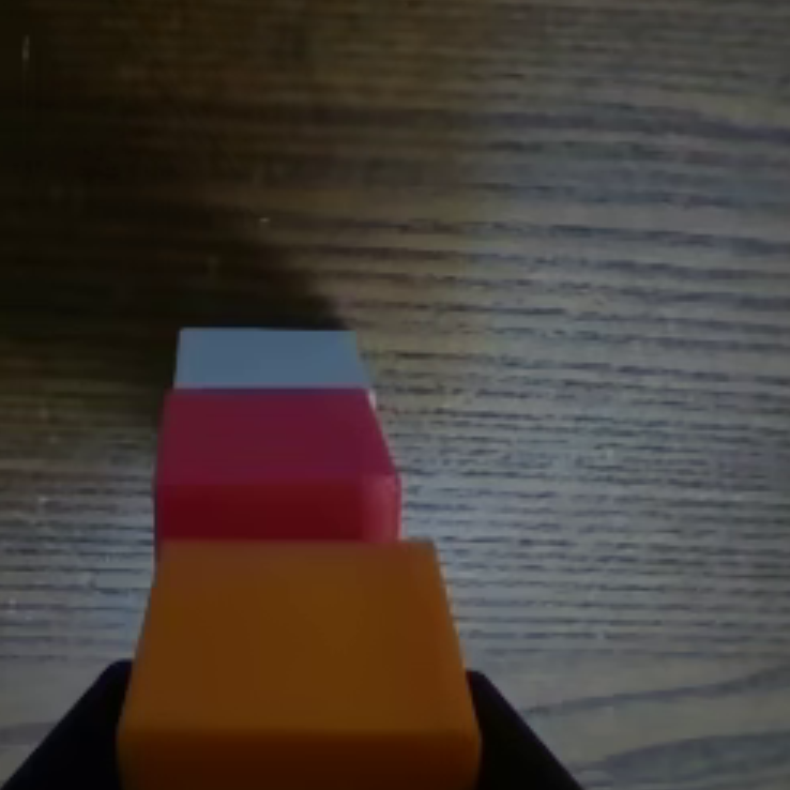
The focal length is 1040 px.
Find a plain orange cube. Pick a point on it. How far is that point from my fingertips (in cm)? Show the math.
Where the fingertips would meet: at (284, 731), depth ≈ 9.6 cm
Plain orange cube: at (300, 749), depth ≈ 7.5 cm
Forward = object depth − fingertip depth = 7.5 − 9.6 = -2.1 cm
Right of the fingertips ≈ 0.1 cm
Down from the fingertips ≈ -0.7 cm
Distance = √(forward² + right² + down²) = √((-2.1)² + 0.1² + (-0.7)²) = 2.2 cm
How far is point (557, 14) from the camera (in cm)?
14.5
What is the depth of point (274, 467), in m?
0.112
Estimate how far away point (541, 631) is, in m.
0.174
